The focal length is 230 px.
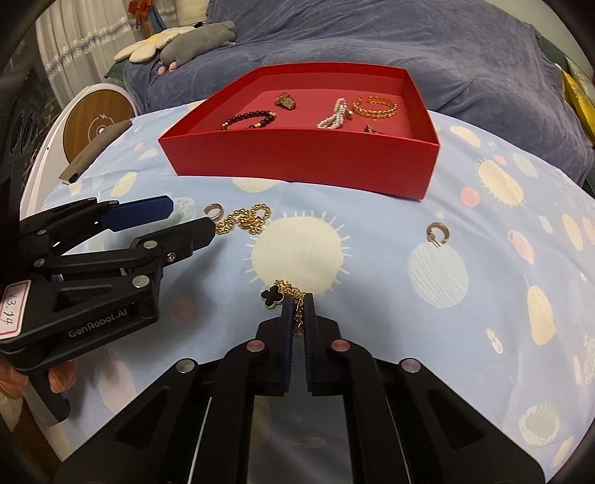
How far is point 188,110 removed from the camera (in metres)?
0.341

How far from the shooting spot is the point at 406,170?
13.8 cm

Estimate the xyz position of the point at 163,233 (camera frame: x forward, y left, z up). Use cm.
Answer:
(10.4, 6.9, 0.4)

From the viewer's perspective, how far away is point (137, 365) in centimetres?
11.0

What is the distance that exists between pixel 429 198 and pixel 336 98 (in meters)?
0.214

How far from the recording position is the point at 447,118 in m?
0.235

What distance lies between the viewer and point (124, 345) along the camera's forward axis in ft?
0.386

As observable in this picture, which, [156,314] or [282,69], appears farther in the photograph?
[282,69]

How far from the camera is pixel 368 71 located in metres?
0.259

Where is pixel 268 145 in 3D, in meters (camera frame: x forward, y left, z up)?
(0.156, 0.021, 0.070)

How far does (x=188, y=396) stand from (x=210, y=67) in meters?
1.026

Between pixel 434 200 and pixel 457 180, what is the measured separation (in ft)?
0.150

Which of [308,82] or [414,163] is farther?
[308,82]

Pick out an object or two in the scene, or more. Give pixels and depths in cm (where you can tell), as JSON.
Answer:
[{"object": "round white side table", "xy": [97, 119]}, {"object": "black clover pendant", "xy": [274, 295], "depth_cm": 13.2}, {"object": "red tray", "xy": [298, 160], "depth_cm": 16.2}]

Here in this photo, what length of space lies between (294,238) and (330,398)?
103 millimetres

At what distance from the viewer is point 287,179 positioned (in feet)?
0.594

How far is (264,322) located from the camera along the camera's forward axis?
3.90 inches

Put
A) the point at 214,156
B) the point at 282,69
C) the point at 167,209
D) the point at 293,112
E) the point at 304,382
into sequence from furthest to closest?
1. the point at 282,69
2. the point at 293,112
3. the point at 214,156
4. the point at 167,209
5. the point at 304,382
